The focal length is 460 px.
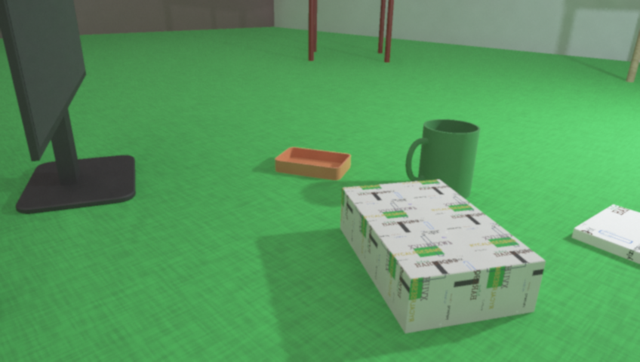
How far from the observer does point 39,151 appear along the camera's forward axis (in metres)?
0.50

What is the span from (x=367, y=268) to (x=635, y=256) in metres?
0.35

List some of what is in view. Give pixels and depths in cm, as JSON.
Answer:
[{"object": "monitor", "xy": [45, 102], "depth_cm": 56.2}, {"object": "mug", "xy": [446, 154], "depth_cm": 73.1}, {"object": "tray", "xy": [313, 159], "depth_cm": 92.8}, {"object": "box", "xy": [438, 255], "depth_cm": 47.6}]

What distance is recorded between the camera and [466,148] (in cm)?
72.7

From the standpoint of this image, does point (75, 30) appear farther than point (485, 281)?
Yes

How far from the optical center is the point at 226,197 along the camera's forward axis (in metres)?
0.76

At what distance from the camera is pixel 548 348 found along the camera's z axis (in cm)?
44.3

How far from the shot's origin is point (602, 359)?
0.43m

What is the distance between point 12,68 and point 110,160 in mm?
442

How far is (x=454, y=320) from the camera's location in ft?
1.54

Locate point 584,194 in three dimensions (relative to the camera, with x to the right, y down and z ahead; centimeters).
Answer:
(45.4, 2.4, 79.1)

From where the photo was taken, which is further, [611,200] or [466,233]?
[611,200]

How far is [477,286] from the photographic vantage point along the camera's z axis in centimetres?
45.9

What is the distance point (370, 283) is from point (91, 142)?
0.77 metres

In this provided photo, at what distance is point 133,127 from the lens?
1.13 metres

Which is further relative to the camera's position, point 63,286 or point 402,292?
point 63,286

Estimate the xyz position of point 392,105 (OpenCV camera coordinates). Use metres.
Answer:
(0.219, -0.228, 1.401)

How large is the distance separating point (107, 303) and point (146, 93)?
115.8cm
